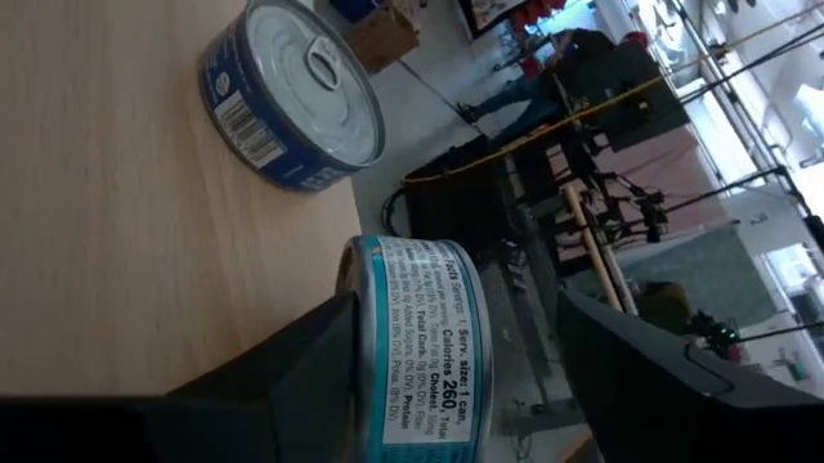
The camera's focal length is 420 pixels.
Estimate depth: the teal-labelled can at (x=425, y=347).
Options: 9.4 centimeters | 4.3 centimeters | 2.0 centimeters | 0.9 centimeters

9.4 centimeters

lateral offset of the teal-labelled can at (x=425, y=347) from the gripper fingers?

0.8 centimeters left.

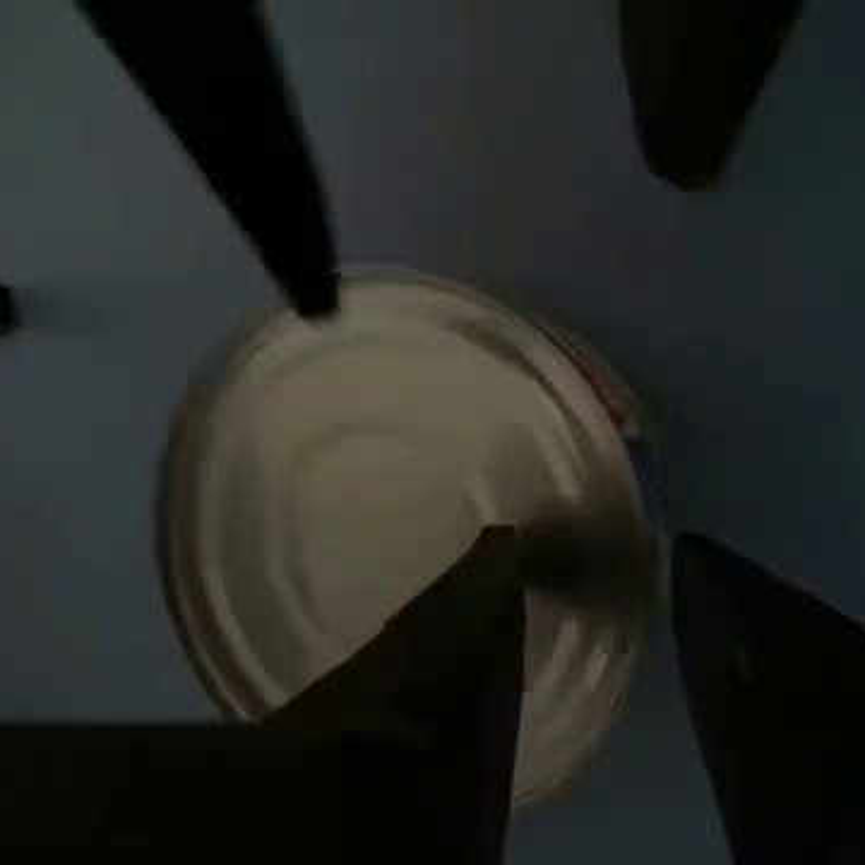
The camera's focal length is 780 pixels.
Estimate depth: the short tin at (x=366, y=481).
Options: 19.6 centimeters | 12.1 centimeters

12.1 centimeters

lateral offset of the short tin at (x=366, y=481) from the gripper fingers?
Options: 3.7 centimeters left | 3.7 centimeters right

3.7 centimeters left

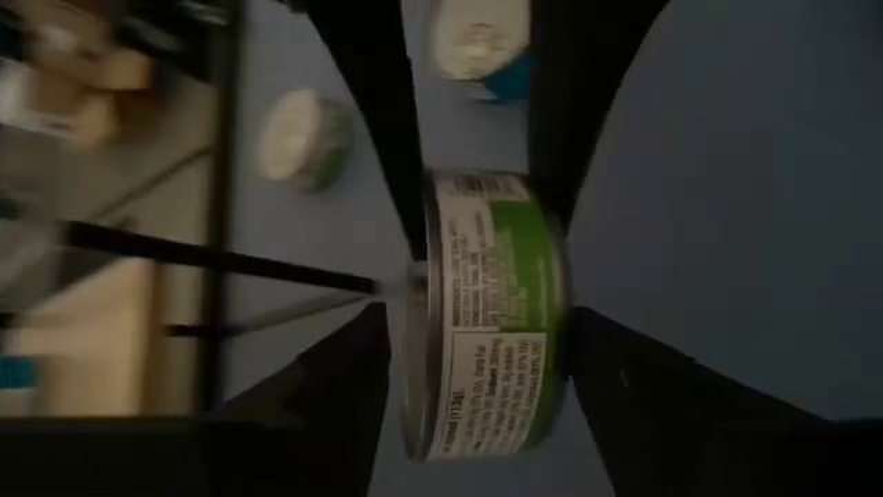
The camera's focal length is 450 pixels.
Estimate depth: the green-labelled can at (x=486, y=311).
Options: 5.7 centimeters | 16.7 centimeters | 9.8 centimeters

9.8 centimeters

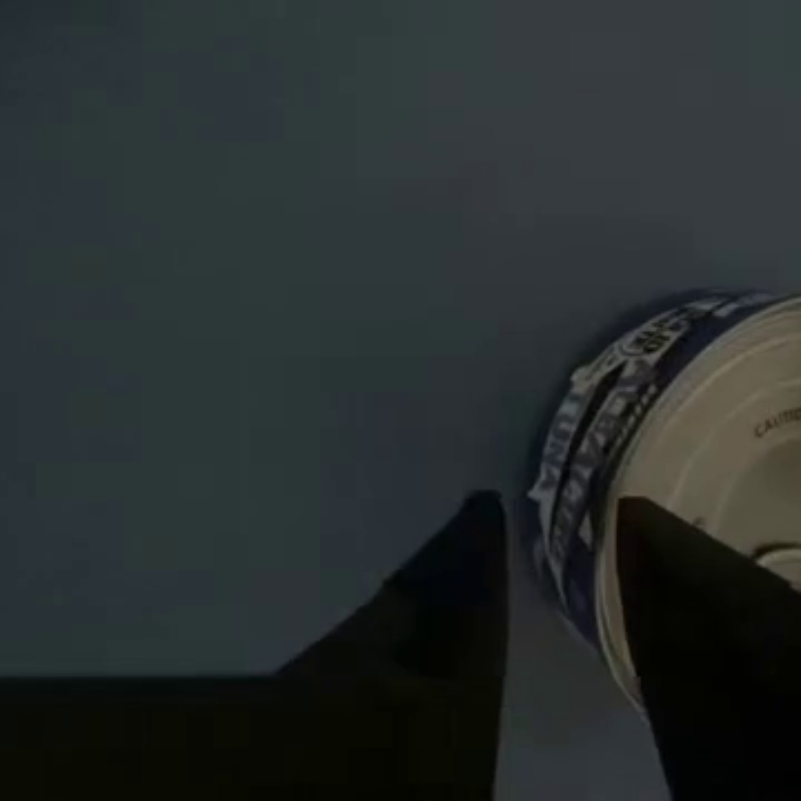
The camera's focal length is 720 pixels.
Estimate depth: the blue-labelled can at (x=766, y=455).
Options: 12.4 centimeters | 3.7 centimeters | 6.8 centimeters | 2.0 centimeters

12.4 centimeters

